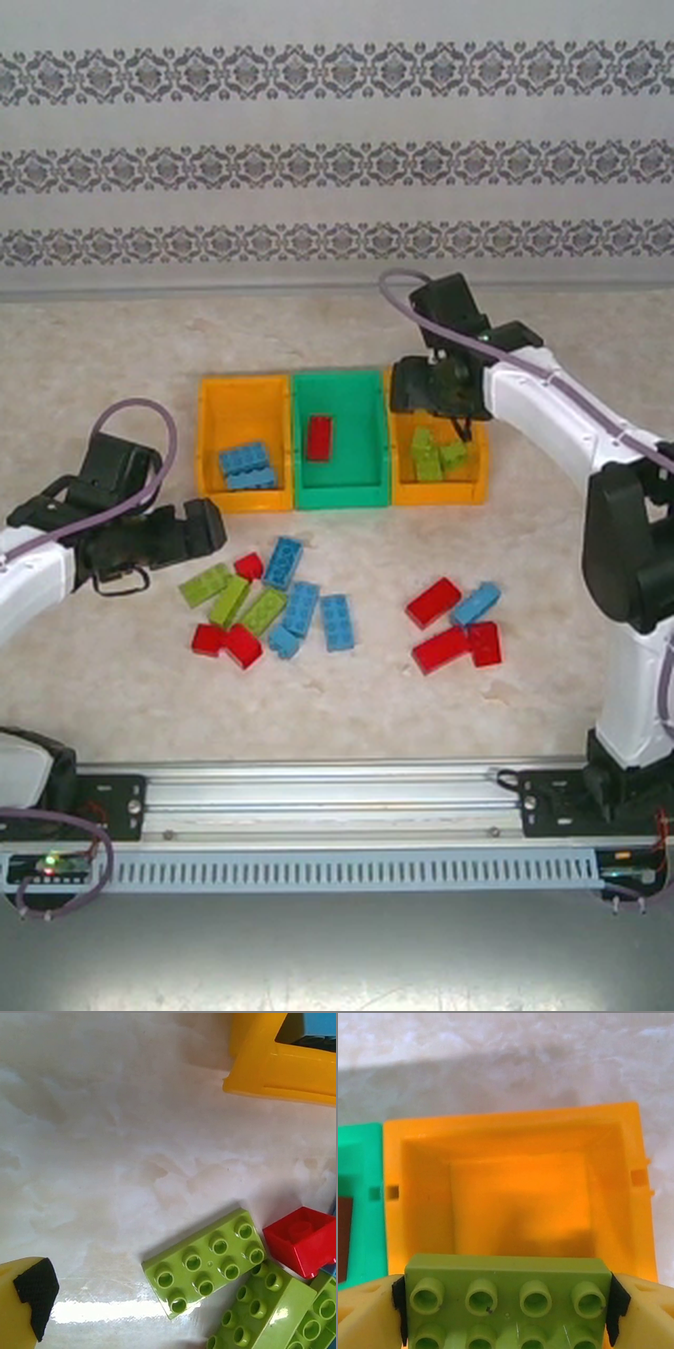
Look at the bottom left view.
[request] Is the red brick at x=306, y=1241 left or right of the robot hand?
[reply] Right, I think.
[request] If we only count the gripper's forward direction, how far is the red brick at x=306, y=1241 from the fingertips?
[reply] 0.055 metres forward.
